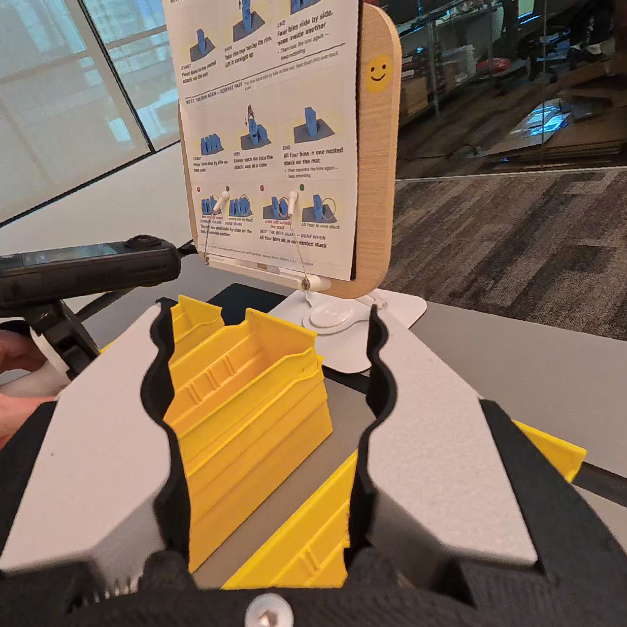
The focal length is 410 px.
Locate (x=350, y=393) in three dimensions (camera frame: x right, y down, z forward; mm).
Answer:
(37, 93, 467)

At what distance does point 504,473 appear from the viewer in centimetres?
7.5

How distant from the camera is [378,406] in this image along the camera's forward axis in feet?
0.347

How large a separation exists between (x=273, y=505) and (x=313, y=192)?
11.76 inches

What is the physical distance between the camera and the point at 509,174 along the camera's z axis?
2.694 m

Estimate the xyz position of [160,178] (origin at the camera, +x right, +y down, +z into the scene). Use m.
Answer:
(-1.212, -1.028, 3.120)

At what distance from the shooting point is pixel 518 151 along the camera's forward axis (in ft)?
8.836

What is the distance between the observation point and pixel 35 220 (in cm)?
256.1

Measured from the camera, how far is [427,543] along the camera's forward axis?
6.3cm

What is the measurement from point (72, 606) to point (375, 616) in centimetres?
4.1

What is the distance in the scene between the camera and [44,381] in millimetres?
248

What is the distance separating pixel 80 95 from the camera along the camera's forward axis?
2.707m

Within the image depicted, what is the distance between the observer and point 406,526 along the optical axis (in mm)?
66

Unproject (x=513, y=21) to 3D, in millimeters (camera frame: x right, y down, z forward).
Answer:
(1870, -2783, 4321)
